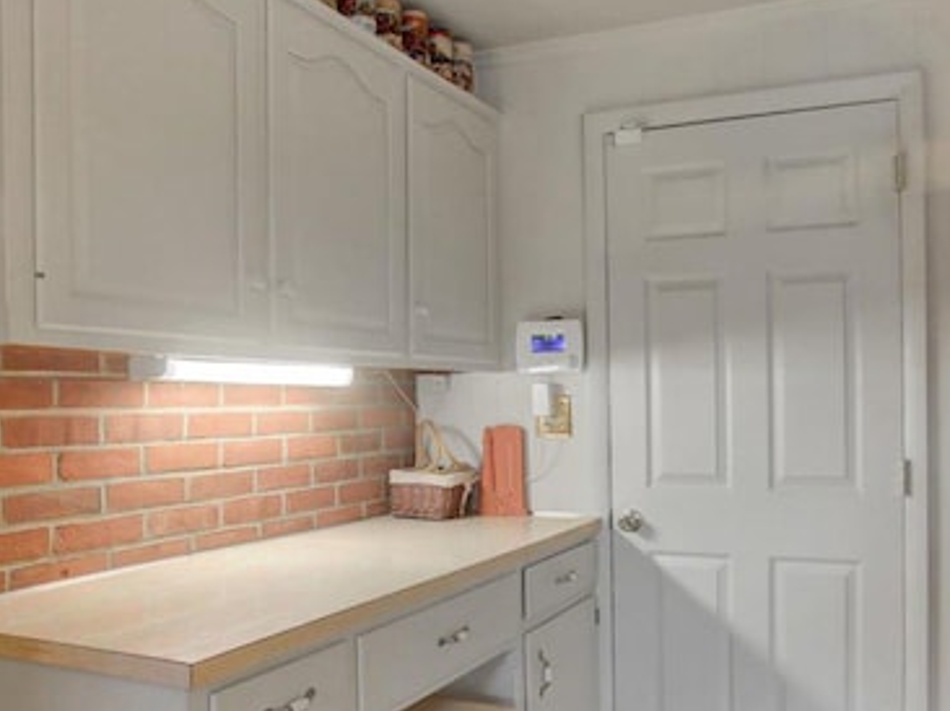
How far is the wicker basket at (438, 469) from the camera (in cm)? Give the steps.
Endpoints: (431, 420), (431, 520)
Actual size ≈ 29.7 cm
Size in pixels = 520 − 420 = 100 px
Focal length ≈ 860 px
Depth = focal length × actual size ÷ size in pixels = 860 × 29.7 ÷ 100 = 255.4 cm
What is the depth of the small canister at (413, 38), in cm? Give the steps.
Endpoints: (416, 8), (414, 59)
Actual size ≈ 13.8 cm
Size in pixels = √((416 − 414)² + (59 − 8)²) = 51 px
Depth = focal length × actual size ÷ size in pixels = 860 × 13.8 ÷ 51 = 232.7 cm
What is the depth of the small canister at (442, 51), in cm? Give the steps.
Endpoints: (442, 29), (442, 77)
Actual size ≈ 13.7 cm
Size in pixels = 77 − 29 = 48 px
Depth = focal length × actual size ÷ size in pixels = 860 × 13.7 ÷ 48 = 245.5 cm
